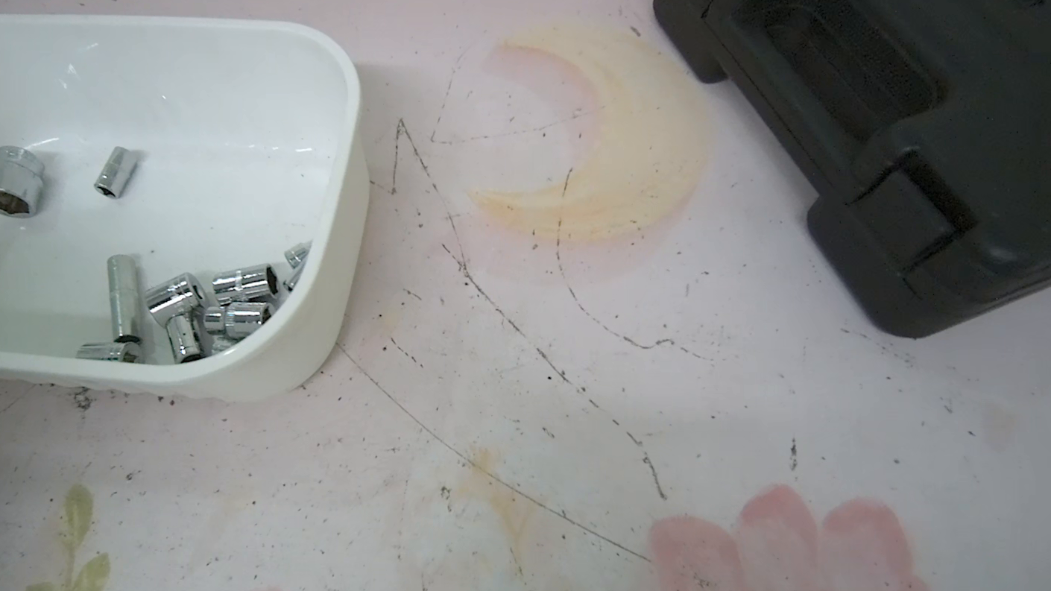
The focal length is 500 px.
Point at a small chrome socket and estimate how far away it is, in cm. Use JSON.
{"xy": [11, 185], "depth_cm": 26.7}
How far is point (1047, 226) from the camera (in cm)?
17.4
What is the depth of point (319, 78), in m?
0.243
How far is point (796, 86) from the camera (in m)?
0.233
